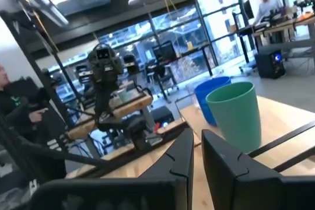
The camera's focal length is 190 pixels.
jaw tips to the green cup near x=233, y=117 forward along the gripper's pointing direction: 15.7 centimetres.
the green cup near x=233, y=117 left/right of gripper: Right.
